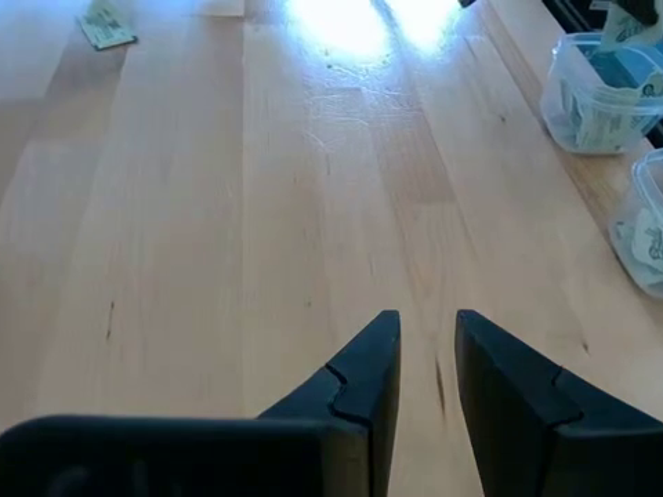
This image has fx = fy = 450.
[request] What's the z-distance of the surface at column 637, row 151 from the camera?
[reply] Around 34 centimeters.
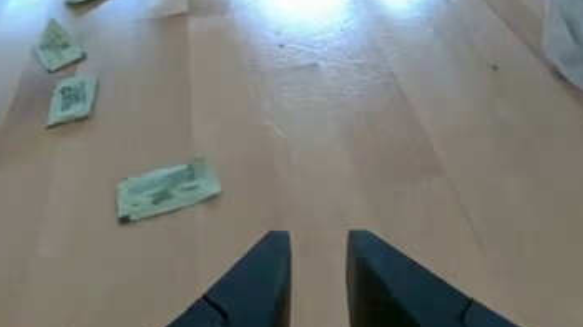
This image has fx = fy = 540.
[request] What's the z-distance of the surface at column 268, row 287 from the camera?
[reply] Around 8 centimeters.
